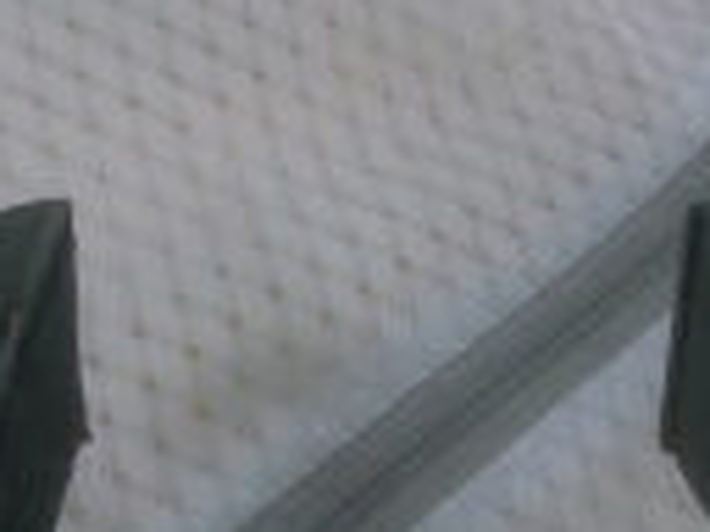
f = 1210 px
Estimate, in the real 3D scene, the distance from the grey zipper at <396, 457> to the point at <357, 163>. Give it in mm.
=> 44 millimeters
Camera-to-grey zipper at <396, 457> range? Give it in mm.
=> 166 millimeters
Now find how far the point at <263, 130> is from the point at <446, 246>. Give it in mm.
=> 32 millimeters
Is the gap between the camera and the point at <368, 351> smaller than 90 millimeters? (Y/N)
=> N
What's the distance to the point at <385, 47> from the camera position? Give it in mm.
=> 189 millimeters
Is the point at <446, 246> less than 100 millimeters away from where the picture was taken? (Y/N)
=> N
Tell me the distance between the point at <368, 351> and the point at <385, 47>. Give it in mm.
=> 50 millimeters
